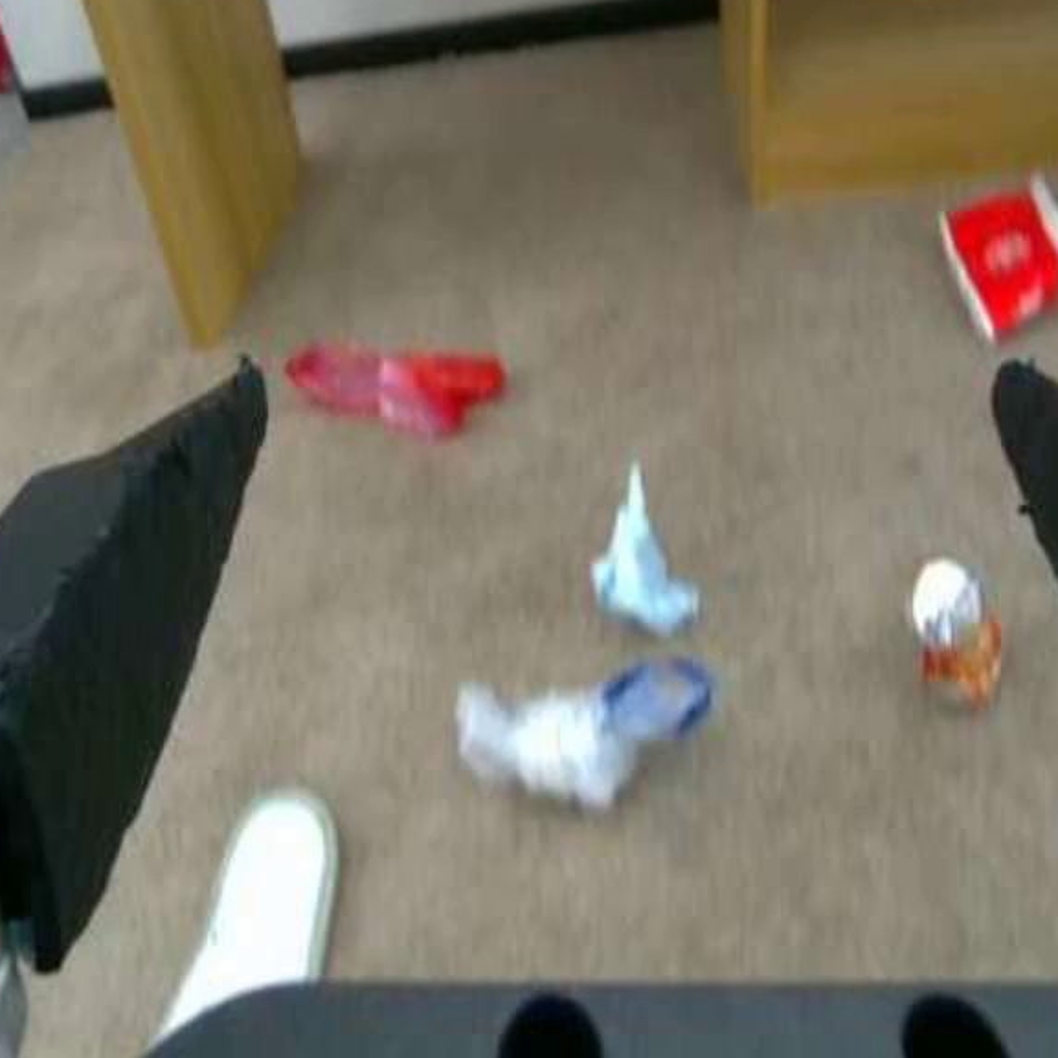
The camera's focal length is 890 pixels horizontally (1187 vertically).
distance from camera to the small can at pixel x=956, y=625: 59.6 cm
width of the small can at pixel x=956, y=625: 5.4 cm
